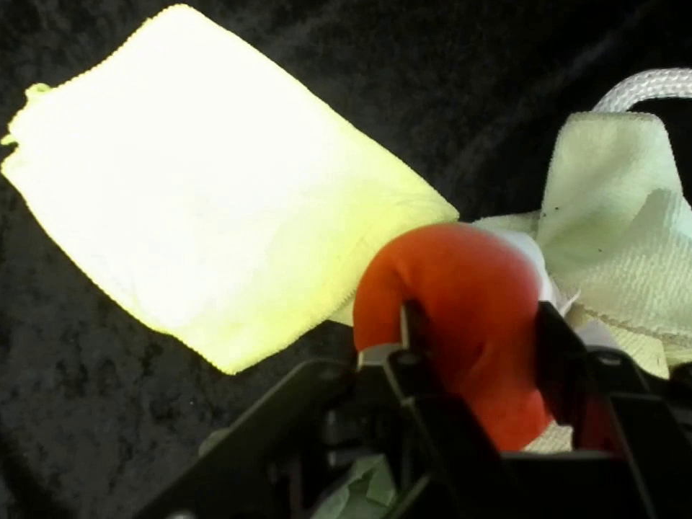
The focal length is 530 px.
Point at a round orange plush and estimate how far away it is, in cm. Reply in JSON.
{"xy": [447, 267], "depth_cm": 15.9}
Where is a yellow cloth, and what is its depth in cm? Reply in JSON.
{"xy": [220, 200], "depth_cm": 24.2}
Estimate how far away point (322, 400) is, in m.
0.110
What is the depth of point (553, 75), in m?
0.275
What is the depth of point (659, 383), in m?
0.124
